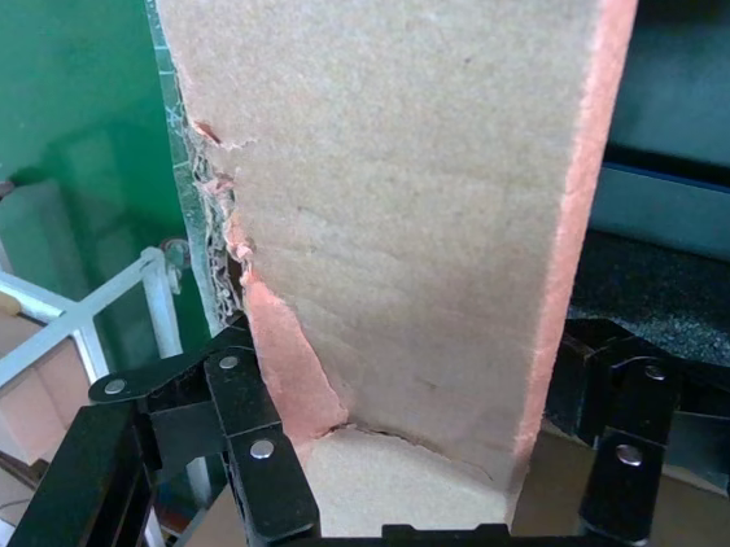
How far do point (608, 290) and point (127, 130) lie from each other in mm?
1198

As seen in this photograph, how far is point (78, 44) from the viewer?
1141 millimetres

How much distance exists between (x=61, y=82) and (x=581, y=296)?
51.28 inches

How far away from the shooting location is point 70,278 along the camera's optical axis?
5.991 feet

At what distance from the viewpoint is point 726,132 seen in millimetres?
309

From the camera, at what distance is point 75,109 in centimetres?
127.5

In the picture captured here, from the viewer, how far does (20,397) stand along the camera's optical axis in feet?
3.313

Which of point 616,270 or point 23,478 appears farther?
point 23,478

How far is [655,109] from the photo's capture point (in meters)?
0.319

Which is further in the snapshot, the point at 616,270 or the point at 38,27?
the point at 38,27

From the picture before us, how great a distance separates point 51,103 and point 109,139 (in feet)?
0.540

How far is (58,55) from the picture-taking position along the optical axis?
46.83 inches

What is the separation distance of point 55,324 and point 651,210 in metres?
1.085

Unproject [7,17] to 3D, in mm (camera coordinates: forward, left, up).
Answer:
(1182, 753, 540)

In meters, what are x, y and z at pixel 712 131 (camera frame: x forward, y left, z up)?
(0.312, -0.195, 0.080)

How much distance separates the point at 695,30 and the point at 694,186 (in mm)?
83

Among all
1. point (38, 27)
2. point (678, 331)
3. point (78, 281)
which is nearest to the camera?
point (678, 331)

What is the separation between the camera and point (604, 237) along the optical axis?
32.2 cm

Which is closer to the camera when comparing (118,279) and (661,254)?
(661,254)

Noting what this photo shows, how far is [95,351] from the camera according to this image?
3.786ft

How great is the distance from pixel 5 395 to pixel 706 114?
1.100m

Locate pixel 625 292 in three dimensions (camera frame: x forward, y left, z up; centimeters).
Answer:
(28.6, -13.3, -1.0)

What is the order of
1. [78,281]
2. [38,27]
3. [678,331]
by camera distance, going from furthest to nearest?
[78,281] > [38,27] > [678,331]
